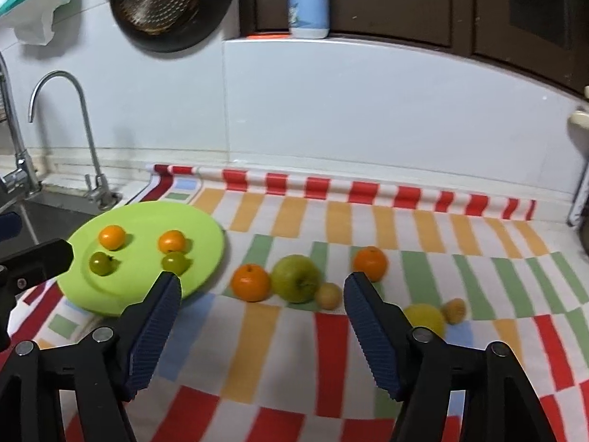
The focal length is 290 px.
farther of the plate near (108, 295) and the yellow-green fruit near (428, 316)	plate
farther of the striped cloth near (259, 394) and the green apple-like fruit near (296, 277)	green apple-like fruit
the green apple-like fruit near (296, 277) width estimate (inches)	1.9
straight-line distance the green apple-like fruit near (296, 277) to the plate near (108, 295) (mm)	204
